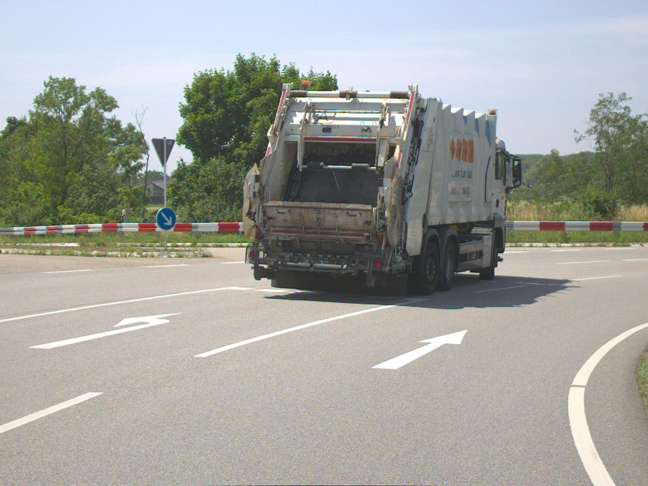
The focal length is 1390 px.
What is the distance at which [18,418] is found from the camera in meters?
9.90

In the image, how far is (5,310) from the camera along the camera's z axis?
18.6 m

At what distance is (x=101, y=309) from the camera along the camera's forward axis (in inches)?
763

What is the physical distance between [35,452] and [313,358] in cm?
575

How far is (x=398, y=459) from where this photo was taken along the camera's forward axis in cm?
864

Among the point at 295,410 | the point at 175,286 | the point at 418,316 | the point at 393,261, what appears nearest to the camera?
the point at 295,410

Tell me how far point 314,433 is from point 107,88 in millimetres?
67930

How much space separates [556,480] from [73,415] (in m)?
3.80

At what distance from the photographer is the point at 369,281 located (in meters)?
23.2

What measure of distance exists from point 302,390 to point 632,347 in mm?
6038

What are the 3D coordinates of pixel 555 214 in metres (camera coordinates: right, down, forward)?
(8.99, -1.12, 54.04)

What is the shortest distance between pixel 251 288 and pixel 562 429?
584 inches

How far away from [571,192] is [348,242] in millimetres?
44026

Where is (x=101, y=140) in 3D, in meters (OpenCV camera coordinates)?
(-12.08, -5.55, 75.39)

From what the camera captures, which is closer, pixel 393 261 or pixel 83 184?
pixel 393 261

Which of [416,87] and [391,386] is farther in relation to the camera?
[416,87]

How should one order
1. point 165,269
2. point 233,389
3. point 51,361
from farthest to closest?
point 165,269
point 51,361
point 233,389

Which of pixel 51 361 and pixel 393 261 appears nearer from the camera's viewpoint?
pixel 51 361

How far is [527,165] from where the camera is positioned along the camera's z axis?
30.4 meters

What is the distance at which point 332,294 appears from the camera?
23.7m

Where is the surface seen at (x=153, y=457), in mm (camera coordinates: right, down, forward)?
(-1054, 1315, 8570)

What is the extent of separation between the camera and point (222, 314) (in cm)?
1919

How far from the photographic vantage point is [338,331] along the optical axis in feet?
56.9
